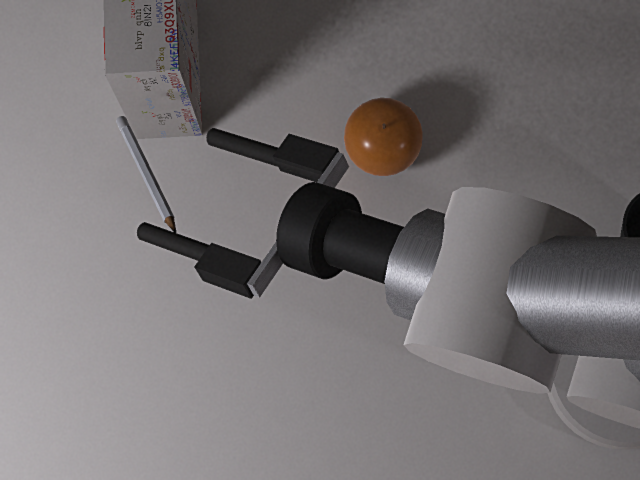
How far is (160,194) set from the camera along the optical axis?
1.342 metres

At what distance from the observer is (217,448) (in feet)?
5.024

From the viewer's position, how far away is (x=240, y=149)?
1.343 m

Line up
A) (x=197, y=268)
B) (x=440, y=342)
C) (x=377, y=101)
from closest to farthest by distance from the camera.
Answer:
1. (x=440, y=342)
2. (x=197, y=268)
3. (x=377, y=101)

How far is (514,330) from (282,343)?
446 mm

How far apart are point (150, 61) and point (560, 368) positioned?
1.468 ft

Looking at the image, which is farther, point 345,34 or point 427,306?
point 345,34

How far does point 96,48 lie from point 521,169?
0.411 metres

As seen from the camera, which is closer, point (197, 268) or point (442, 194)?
point (197, 268)

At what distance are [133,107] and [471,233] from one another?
1.419 feet

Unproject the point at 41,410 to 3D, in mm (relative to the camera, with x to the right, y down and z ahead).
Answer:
(-250, 153, 1541)

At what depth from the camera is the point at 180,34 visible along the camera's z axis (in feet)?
4.631

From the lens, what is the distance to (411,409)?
1534 mm

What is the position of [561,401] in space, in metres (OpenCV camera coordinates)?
(0.210, 0.141, 1.498)

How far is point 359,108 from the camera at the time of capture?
1.537 metres

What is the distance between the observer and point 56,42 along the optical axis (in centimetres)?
160.7

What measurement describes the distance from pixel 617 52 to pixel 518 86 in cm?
9.8

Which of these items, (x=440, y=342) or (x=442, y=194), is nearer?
(x=440, y=342)

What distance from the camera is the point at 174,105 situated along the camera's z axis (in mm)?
1482

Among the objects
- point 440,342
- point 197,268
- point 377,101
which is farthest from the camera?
point 377,101

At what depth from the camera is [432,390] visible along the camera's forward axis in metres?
1.537

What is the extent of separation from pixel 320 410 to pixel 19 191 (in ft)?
1.124

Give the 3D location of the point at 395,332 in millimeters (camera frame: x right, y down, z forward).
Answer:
(68, 83, 1548)
